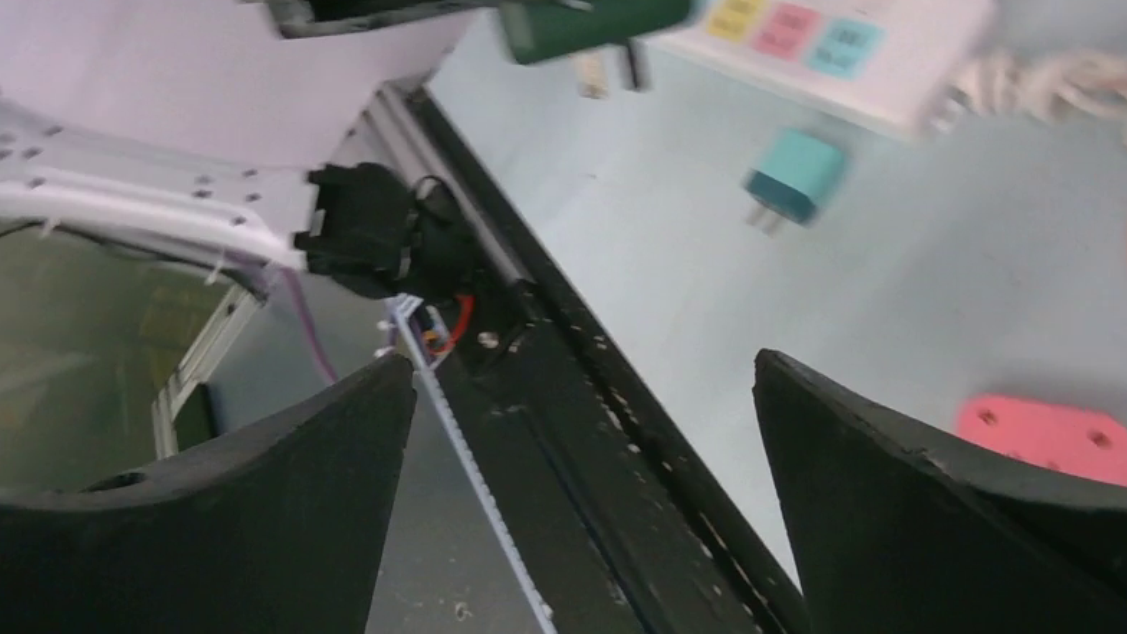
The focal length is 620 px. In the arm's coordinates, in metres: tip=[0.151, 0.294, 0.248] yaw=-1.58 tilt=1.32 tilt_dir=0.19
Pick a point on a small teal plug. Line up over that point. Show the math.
Small teal plug: at (792, 181)
Where the gripper would land: (853, 450)
Gap right in the image ≈ -0.003 m
Gap up in the image ≈ 0.149 m
Image right, in the arm's axes = (cos(yaw), sin(yaw)) = (cos(-1.58), sin(-1.58)) = (-0.009, -1.000)
Image up, in the arm's axes = (-sin(yaw), cos(yaw)) = (1.000, -0.009)
Move = gap right * image right + gap up * image up = -0.003 * (-0.009, -1.000) + 0.149 * (1.000, -0.009) = (0.149, 0.002) m
New position = tip + move = (0.151, 0.294) + (0.149, 0.002) = (0.300, 0.296) m
Distance to move = sqrt(0.149^2 + 0.002^2) = 0.149 m
Lined up already (within 0.02 m)? 0.149 >= 0.02, so no
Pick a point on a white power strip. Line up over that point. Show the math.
White power strip: at (851, 38)
Where the gripper would land: (853, 450)
Gap right in the image ≈ 0.042 m
Gap up in the image ≈ 0.225 m
Image right, in the arm's axes = (cos(yaw), sin(yaw)) = (cos(-1.58), sin(-1.58)) = (-0.009, -1.000)
Image up, in the arm's axes = (-sin(yaw), cos(yaw)) = (1.000, -0.009)
Move = gap right * image right + gap up * image up = 0.042 * (-0.009, -1.000) + 0.225 * (1.000, -0.009) = (0.225, -0.044) m
New position = tip + move = (0.151, 0.294) + (0.225, -0.044) = (0.376, 0.250) m
Distance to move = sqrt(0.225^2 + (-0.044)^2) = 0.229 m
Lined up already (within 0.02 m)? 0.229 >= 0.02, so no
